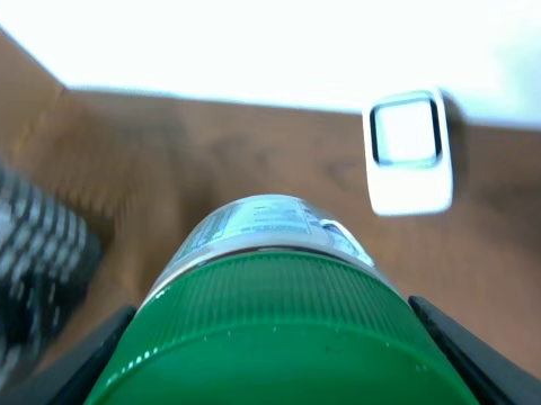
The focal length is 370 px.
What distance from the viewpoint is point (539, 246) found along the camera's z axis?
14.97 inches

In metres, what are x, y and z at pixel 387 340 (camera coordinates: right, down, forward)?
(0.018, 0.021, 0.055)

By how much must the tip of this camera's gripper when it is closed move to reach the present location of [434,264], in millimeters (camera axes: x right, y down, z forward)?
(184, 35, 313)

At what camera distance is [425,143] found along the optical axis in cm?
40.1

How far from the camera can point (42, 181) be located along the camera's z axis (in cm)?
73.9

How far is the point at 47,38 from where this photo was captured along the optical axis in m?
0.725

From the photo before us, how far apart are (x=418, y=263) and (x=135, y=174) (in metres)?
0.486

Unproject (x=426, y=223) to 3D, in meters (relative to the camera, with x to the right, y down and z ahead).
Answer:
(0.184, 0.024, 0.432)

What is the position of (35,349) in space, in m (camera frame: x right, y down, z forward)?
(-0.330, 0.206, 0.507)

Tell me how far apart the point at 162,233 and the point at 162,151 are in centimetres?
16.9

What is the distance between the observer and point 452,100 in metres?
0.455

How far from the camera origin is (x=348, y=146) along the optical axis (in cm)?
52.3

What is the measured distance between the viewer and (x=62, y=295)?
51.8 centimetres

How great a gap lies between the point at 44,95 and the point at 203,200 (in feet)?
1.913

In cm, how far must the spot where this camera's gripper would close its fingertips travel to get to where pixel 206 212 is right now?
47.0

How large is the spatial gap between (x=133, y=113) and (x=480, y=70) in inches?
24.34

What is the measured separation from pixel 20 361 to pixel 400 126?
580 millimetres

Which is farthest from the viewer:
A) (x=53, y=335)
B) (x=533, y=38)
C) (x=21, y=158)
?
(x=21, y=158)

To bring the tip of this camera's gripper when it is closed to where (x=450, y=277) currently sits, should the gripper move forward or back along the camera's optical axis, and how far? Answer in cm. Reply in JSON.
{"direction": "forward", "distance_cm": 30.2}

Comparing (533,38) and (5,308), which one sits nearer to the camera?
(533,38)

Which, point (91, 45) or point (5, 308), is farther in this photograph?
point (91, 45)

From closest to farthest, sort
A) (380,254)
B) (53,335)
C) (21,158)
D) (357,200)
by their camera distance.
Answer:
(380,254), (357,200), (53,335), (21,158)

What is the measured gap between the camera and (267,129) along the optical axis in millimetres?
592

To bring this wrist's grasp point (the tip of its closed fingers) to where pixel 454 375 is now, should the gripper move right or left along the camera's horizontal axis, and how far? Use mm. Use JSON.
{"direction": "right", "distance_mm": 31}

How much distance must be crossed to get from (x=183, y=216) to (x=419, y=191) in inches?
13.49

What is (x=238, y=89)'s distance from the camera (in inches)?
24.34

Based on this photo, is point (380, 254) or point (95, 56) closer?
point (380, 254)
